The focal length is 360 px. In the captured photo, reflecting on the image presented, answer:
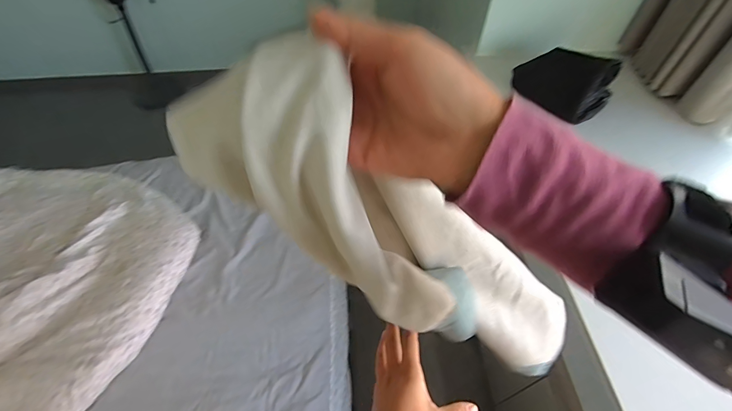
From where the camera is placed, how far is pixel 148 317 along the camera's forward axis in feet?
2.745

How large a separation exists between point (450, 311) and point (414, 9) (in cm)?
214.1

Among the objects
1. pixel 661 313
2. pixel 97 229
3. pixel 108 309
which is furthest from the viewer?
pixel 97 229

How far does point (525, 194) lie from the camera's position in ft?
0.595

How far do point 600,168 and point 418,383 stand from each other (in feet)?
0.989

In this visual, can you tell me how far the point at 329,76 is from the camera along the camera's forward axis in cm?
18.3

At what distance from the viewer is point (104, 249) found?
92.8cm

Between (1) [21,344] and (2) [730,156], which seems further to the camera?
(2) [730,156]

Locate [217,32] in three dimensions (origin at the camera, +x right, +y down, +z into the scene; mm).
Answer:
(-861, -1005, 2091)

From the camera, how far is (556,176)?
17.8 centimetres

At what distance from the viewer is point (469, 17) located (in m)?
1.828

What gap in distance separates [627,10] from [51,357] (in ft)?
5.942

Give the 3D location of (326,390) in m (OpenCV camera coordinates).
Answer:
(-0.087, 0.413, 0.803)

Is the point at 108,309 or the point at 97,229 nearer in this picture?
the point at 108,309

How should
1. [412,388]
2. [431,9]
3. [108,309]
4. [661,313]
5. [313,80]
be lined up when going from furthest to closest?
1. [431,9]
2. [108,309]
3. [412,388]
4. [313,80]
5. [661,313]

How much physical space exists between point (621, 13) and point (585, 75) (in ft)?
1.315

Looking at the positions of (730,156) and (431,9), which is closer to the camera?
(730,156)

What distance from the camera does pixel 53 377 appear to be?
0.748 metres

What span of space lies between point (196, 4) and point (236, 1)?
0.698 ft

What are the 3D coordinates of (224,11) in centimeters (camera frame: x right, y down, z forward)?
(-79.7, -109.4, 203.3)

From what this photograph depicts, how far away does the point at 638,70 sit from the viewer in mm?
1144

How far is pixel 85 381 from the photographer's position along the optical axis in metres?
0.747

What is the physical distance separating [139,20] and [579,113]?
2.166 metres
